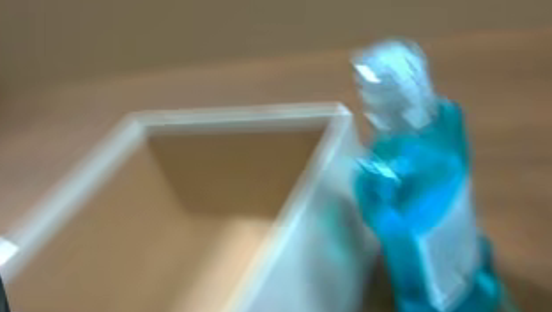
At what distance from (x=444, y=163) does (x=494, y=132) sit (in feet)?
0.734

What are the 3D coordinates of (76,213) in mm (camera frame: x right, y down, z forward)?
(-137, 39, 409)

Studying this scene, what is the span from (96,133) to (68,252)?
0.339m

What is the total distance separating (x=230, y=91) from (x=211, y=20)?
0.117 m

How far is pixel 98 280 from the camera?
42.4 centimetres

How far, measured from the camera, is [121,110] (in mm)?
757

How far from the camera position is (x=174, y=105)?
28.03 inches

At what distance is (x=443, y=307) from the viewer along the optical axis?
30.2cm

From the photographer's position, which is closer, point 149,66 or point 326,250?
point 326,250

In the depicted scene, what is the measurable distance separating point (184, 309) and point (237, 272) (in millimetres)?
45

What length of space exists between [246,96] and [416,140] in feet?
1.399

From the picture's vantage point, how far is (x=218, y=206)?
0.488 m

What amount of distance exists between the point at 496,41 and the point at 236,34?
329 mm

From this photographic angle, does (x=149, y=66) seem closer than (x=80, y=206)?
No

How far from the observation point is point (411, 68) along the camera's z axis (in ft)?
0.804

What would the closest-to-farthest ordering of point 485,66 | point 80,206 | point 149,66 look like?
point 80,206
point 485,66
point 149,66

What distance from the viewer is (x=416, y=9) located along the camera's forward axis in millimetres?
625

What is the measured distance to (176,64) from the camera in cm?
82.0

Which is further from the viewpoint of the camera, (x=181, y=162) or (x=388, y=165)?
(x=181, y=162)

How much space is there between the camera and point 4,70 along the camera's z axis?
0.977 m

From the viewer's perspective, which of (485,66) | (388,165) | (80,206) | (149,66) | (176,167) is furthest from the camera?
(149,66)

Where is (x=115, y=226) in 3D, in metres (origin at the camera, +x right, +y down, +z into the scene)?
(-0.118, 0.051, 0.438)

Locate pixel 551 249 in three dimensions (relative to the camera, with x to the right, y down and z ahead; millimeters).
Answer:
(170, 57, 355)
